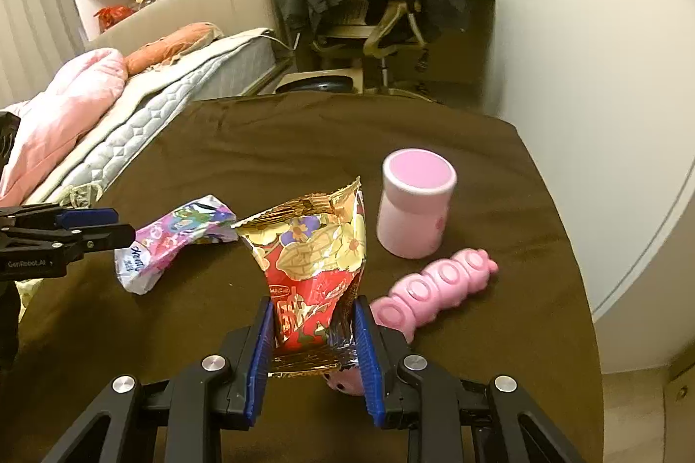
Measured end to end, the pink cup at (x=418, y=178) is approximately 8.0 cm.
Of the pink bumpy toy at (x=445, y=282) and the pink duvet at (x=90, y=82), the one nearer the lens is the pink bumpy toy.
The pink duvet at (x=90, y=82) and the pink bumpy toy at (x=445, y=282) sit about 103.4 cm from each other.
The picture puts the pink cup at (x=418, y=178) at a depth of 18.7 cm.
